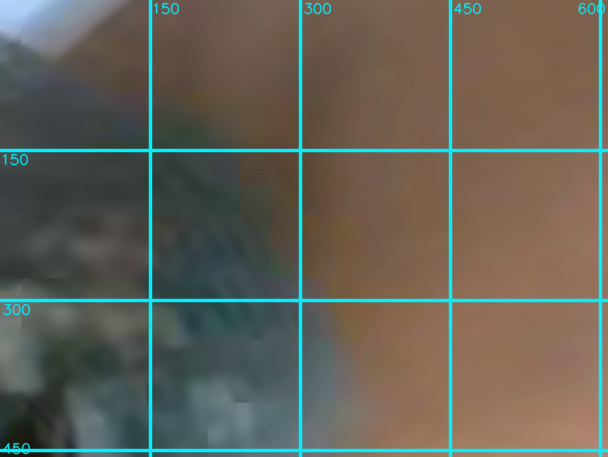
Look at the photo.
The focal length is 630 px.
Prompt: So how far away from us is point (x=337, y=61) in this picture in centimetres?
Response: About 38 cm from the camera.

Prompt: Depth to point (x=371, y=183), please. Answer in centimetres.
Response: Depth: 37 cm.

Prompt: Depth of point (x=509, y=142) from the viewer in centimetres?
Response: Looks like 33 cm.

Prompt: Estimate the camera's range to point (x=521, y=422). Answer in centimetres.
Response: It's roughly 33 cm from the lens.

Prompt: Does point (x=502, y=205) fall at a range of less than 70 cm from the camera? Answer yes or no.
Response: Yes.

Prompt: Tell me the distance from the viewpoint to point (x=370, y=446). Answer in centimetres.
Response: Around 37 cm.

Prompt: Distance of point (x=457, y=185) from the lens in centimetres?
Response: Looks like 35 cm.

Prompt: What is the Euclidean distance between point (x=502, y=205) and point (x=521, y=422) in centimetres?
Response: approx 12 cm

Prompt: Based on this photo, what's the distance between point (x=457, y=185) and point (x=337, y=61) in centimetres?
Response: Just about 11 cm.

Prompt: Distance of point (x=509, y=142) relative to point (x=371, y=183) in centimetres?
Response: Just about 8 cm.

